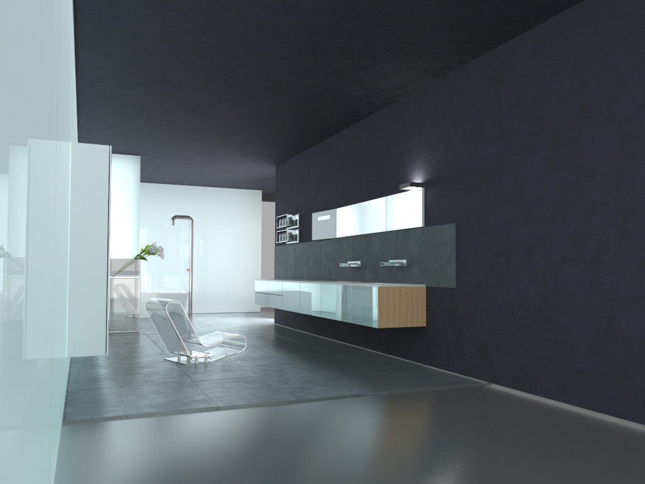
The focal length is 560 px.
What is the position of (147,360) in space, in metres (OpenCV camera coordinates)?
(-2.44, 1.48, 7.81)

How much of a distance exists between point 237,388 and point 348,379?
132 cm

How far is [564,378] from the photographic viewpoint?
5340 mm

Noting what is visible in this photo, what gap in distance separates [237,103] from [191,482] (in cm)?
630

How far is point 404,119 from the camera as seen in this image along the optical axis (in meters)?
8.10

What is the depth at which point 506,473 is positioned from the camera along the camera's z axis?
3524 millimetres

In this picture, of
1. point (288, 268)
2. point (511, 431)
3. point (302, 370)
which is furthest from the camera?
point (288, 268)

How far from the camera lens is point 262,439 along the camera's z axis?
13.8 feet

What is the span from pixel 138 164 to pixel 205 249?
4.76m

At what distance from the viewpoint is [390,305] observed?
726 centimetres

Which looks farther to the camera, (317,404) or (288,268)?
(288,268)

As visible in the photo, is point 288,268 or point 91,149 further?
point 288,268

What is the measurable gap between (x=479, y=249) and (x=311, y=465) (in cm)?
372

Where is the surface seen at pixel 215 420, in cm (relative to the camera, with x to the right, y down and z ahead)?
(-91, 141, 476)

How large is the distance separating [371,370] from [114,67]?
16.4 ft

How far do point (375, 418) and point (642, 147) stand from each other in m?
3.19

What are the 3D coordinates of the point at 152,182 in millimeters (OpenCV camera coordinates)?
(-4867, -2056, 16010)

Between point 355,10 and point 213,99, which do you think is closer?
point 355,10

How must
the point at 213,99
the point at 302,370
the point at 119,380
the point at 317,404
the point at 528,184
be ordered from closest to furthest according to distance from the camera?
1. the point at 317,404
2. the point at 528,184
3. the point at 119,380
4. the point at 302,370
5. the point at 213,99

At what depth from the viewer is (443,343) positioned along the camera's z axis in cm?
712

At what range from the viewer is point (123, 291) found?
445 inches

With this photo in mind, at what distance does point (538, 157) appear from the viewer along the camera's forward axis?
569cm

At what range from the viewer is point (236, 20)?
566 centimetres
